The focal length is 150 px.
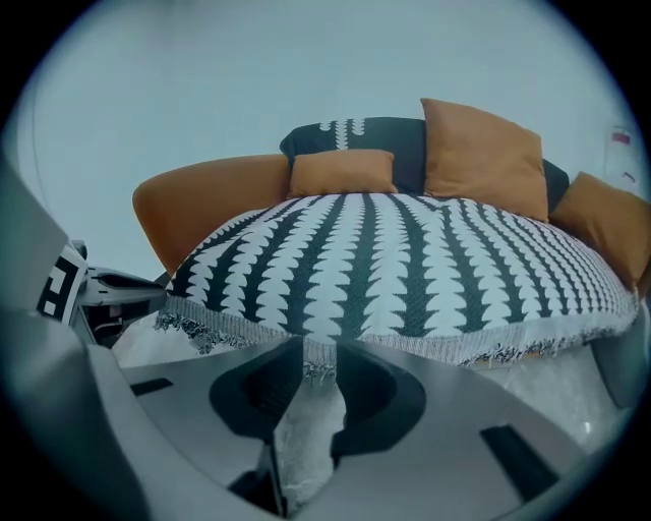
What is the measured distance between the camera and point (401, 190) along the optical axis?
469 millimetres

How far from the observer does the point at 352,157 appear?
1.357ft

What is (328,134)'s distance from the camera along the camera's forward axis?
0.47 m

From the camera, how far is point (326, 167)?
0.43 metres

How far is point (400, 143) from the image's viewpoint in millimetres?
415

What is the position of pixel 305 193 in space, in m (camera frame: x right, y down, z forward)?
(-0.063, -0.210, 0.455)

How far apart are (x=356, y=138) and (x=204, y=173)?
1.591ft

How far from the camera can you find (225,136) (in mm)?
586

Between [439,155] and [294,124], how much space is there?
55.9 centimetres

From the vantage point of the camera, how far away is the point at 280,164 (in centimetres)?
47.5

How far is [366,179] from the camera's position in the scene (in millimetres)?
407

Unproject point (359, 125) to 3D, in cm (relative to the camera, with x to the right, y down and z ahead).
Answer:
(11.9, -47.6, 43.1)

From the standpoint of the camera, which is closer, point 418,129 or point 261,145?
point 418,129

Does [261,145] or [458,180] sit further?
[261,145]

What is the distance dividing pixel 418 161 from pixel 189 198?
0.69 m

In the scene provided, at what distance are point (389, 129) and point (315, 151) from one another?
0.27 m

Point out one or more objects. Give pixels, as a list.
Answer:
- blanket (407, 258)
- armrest (209, 193)
- cushions (478, 149)
- fringe (254, 328)
